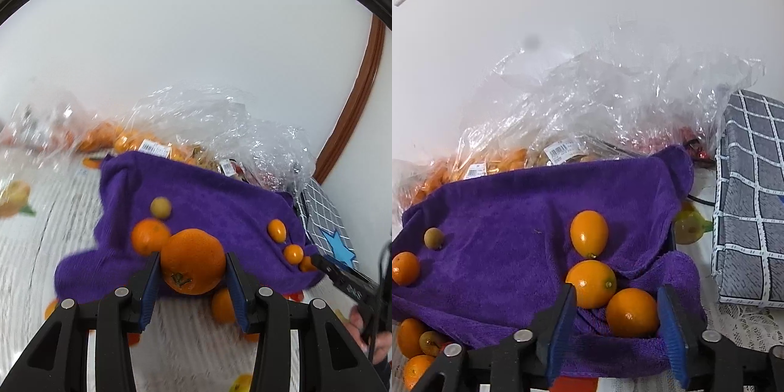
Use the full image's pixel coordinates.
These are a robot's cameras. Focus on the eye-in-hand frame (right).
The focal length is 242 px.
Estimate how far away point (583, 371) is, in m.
0.12
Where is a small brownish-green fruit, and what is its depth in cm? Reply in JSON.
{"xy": [434, 238], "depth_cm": 22.8}
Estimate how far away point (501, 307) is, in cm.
17.1
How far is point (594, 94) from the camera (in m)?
0.31
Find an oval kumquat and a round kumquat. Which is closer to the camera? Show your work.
Oval kumquat: pixel (589, 233), depth: about 18.9 cm
Round kumquat: pixel (591, 284), depth: about 14.9 cm
Comparison: 14.9 < 18.9
Answer: round kumquat
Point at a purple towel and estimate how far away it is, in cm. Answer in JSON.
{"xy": [518, 275], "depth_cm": 19.4}
